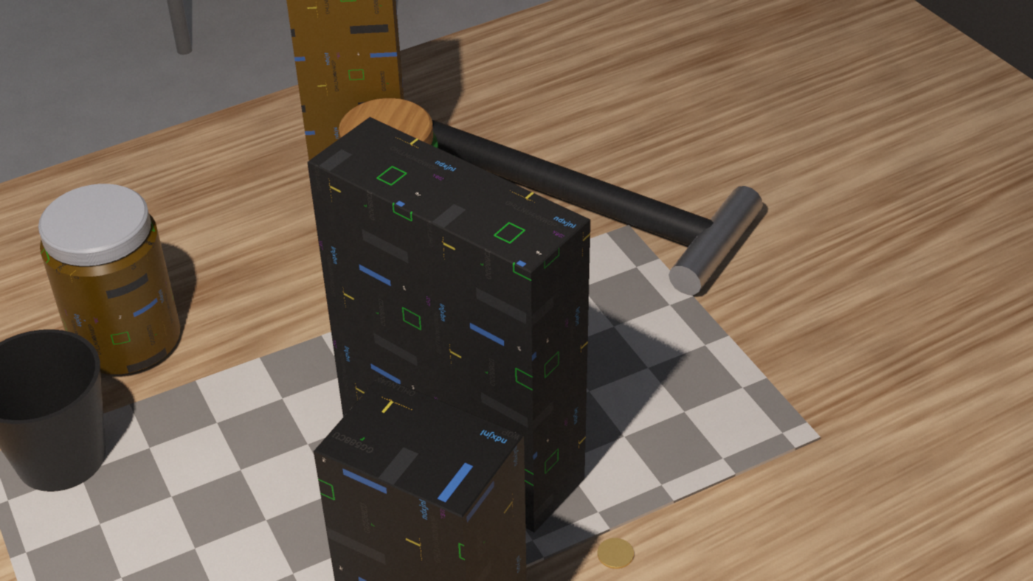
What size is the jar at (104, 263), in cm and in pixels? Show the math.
True span ≈ 13.6 cm
Edge pixels: (85, 186), (131, 372)
Span in pixels = √((131 - 85)² + (372 - 186)²) = 192 px
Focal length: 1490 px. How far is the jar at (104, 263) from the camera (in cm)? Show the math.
Distance from the camera = focal length × true span / span in pixels = 1490 × 13.6 / 192 = 105.5 cm
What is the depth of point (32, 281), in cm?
114.8
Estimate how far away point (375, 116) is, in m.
1.11
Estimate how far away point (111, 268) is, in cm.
100.3
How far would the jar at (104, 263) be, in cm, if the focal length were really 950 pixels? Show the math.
Distance from the camera = focal length × true span / span in pixels = 950 × 13.6 / 192 = 67.3 cm
